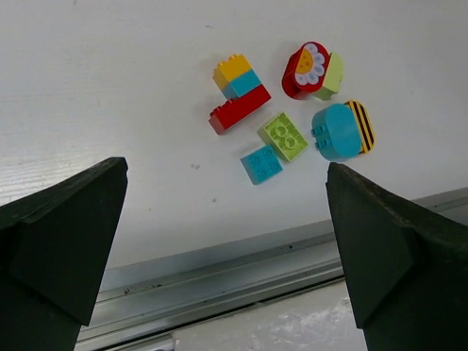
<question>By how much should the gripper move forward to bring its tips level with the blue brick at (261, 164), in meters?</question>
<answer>0.136 m from the fingertips.</answer>
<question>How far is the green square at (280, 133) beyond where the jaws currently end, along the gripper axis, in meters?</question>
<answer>0.172 m along the approach axis.</answer>
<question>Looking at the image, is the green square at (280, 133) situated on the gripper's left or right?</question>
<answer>Right, that's it.</answer>
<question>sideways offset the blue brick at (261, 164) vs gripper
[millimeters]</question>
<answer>Roughly 28 mm to the right for the blue brick at (261, 164).</answer>
